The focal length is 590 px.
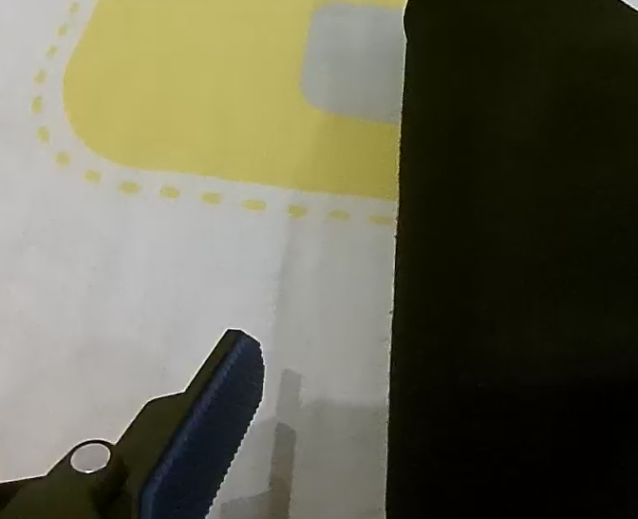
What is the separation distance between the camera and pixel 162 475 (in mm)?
78

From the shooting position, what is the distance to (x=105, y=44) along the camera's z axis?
18.8 cm

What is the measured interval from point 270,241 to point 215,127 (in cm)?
4.3

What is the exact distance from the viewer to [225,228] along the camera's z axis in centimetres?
16.9

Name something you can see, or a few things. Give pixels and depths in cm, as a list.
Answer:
- patterned bedsheet [79,132]: 17.2 cm
- black pants [609,267]: 14.0 cm

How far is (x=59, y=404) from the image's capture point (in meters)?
0.140

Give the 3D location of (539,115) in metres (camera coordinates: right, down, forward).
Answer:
(0.063, -0.042, 0.156)

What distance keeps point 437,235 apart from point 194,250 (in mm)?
69

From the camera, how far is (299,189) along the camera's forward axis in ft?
0.586

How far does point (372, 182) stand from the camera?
0.184m

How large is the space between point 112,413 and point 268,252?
0.064 meters

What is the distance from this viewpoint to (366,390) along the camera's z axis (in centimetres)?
15.6

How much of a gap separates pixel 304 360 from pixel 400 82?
10.9 centimetres

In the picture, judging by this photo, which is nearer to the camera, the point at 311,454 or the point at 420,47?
the point at 311,454

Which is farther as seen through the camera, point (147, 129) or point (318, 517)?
point (147, 129)

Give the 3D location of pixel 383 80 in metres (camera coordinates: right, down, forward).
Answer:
(0.022, -0.065, 0.203)

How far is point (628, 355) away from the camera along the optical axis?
0.128m

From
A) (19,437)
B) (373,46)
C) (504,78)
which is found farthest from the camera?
(373,46)
